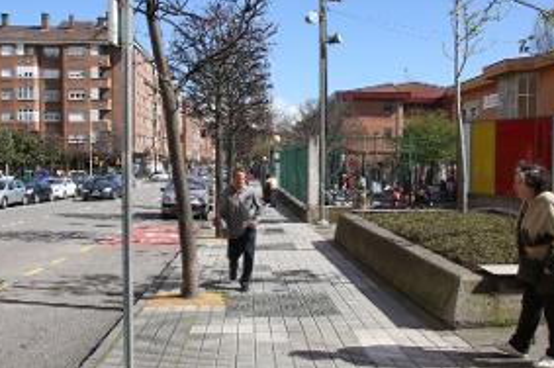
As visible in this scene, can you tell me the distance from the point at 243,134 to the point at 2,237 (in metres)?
12.4

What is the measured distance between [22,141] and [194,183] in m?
48.2

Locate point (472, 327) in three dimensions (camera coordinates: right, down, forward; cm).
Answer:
(192, 141, 757)

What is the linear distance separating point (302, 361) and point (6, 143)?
209ft

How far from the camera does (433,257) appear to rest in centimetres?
913

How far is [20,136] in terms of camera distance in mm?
75938

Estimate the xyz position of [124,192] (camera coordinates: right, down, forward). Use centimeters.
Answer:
(-107, 6, 544)

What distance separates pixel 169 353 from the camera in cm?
697

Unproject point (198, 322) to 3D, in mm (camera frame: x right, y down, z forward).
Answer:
(-849, 1499, 8398)

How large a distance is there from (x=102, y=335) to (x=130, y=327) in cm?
295

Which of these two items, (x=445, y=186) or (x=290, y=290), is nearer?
(x=290, y=290)

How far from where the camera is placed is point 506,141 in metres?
24.6

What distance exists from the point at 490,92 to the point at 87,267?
1441 inches

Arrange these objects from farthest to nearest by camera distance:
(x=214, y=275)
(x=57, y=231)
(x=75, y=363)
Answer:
(x=57, y=231)
(x=214, y=275)
(x=75, y=363)

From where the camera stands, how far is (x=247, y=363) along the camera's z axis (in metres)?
6.59

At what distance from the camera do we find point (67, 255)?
16360 mm

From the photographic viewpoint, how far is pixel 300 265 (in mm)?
13584

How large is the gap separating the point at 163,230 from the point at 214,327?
51.8ft

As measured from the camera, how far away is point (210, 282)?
37.5ft

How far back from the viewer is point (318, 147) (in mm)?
24934

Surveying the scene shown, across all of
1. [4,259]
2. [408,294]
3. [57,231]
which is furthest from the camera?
[57,231]

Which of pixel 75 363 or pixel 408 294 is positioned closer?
pixel 75 363

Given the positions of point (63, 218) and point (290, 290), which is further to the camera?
point (63, 218)
